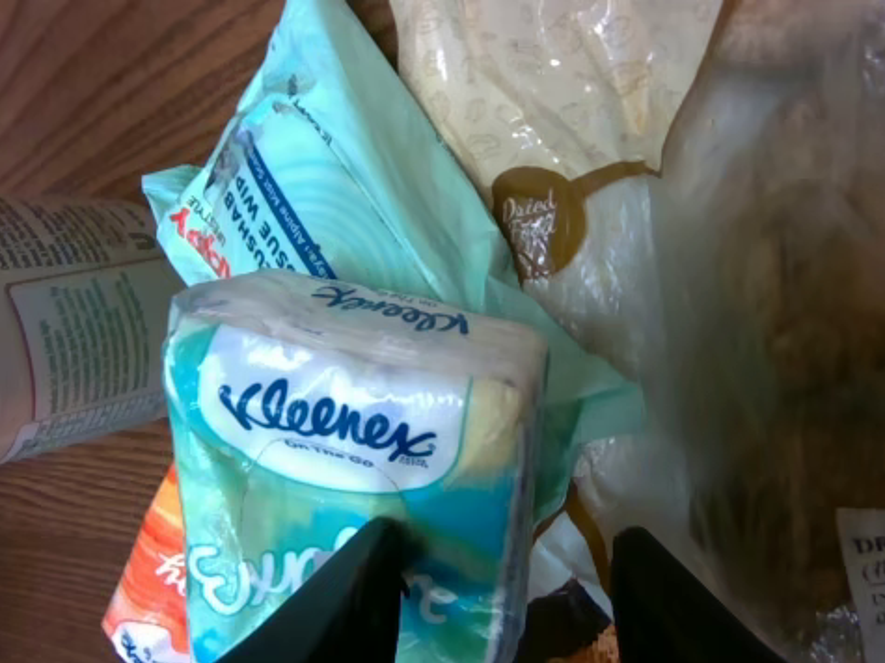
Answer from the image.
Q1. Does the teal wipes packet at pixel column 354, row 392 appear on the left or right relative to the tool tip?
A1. left

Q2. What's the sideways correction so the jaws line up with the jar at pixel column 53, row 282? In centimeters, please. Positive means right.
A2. -10

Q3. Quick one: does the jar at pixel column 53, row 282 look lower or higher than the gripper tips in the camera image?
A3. higher

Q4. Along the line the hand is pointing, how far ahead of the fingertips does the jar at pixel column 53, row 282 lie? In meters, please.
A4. 0.05

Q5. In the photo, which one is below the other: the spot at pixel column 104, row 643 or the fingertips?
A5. the spot at pixel column 104, row 643

